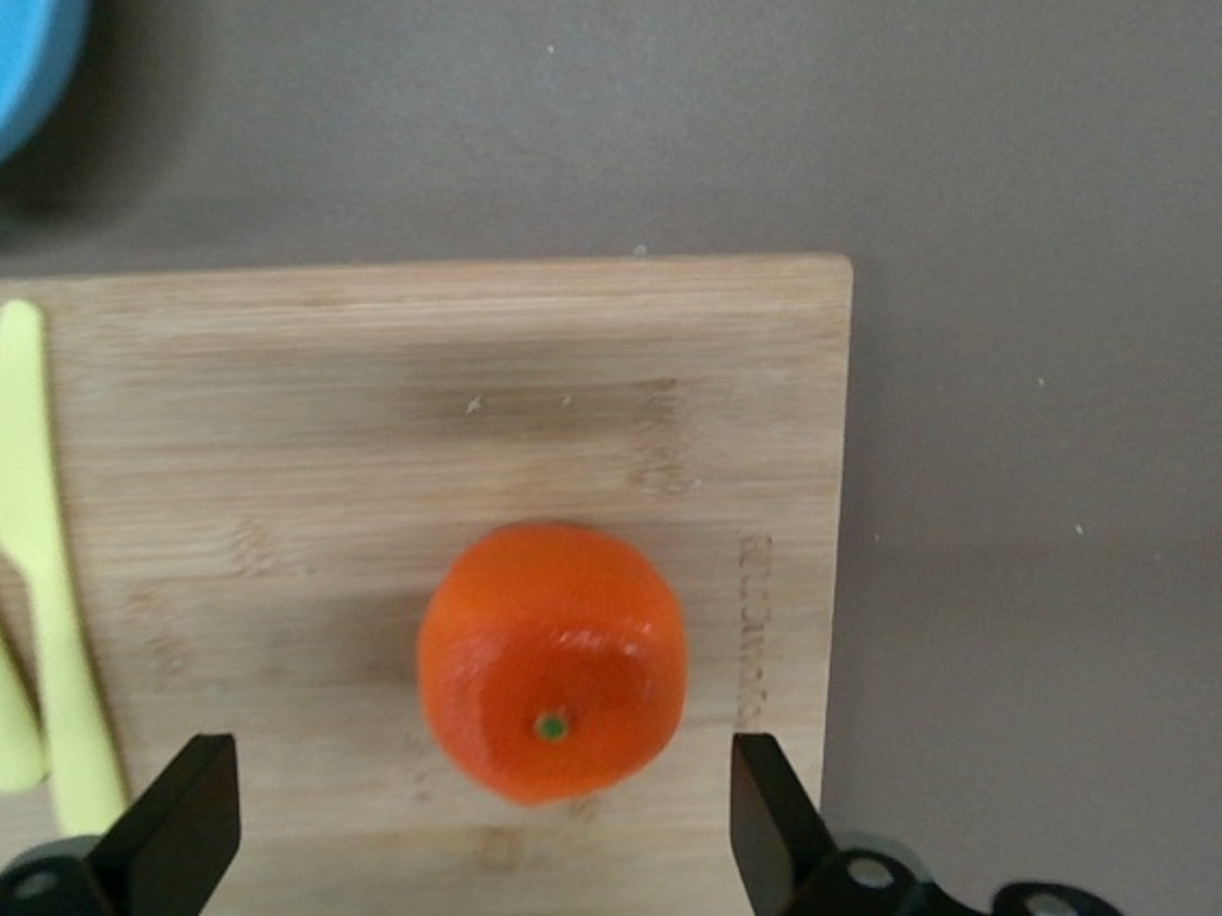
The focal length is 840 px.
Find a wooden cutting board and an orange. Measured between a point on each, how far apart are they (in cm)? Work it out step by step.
Wooden cutting board: pixel (289, 442), depth ≈ 24.4 cm
Orange: pixel (554, 632), depth ≈ 20.6 cm
Difference in the image plane ≈ 9.0 cm
Depth difference = 24.4 - 20.6 = 3.8 cm
Total distance = √(difference in the image plane² + depth difference²) = √(9.0² + 3.8²) = 9.8 cm
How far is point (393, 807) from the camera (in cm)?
27.5
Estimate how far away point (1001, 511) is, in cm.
27.5
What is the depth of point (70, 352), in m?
0.235
